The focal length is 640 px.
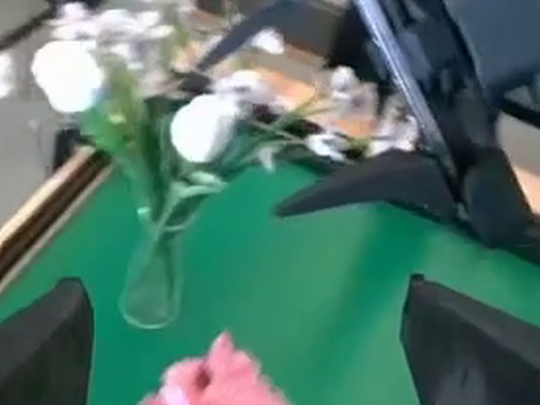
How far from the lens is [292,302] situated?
67.4 centimetres

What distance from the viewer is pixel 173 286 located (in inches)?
24.16

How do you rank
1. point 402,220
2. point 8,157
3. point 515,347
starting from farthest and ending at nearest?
point 8,157, point 402,220, point 515,347

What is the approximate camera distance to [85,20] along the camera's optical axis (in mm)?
428

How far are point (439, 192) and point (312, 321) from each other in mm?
399

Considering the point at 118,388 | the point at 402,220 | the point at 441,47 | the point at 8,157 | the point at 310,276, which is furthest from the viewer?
the point at 8,157

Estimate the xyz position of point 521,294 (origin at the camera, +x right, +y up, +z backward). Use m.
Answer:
(0.285, -0.105, -0.764)

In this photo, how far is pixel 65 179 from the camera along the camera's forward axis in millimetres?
707

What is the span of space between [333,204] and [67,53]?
0.614 feet

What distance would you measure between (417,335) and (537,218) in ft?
2.610

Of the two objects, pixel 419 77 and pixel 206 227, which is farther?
pixel 206 227

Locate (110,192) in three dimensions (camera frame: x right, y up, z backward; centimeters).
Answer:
(-18.6, 1.1, -72.0)

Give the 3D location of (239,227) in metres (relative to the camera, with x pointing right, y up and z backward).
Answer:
(-0.037, -0.029, -0.730)

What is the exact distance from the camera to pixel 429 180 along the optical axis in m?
0.285

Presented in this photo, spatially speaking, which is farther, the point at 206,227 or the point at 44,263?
the point at 206,227

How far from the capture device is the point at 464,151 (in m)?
0.289

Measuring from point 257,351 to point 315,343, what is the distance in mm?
62

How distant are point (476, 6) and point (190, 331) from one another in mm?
462

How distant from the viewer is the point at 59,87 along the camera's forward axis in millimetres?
364

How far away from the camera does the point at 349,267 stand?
729 millimetres

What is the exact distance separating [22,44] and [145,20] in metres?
2.050

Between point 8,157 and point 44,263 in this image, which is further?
point 8,157

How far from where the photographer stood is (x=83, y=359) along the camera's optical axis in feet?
0.312
